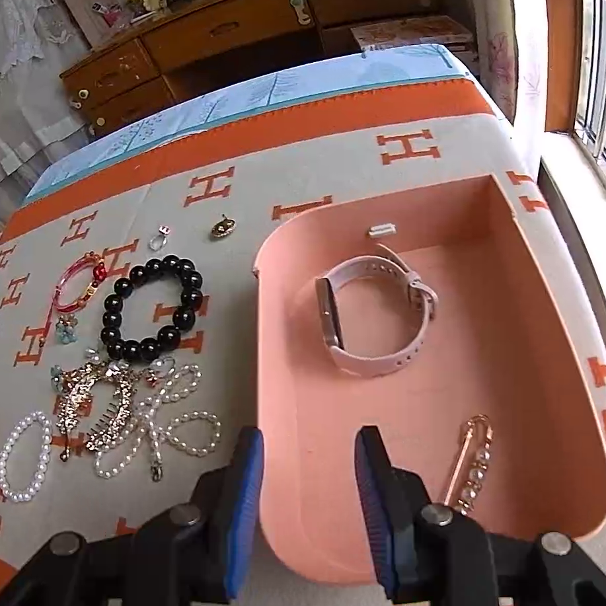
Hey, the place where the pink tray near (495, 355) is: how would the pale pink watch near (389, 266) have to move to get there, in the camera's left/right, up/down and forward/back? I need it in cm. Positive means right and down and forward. +5.0, +4.7, -2.8
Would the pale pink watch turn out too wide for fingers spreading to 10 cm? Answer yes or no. no
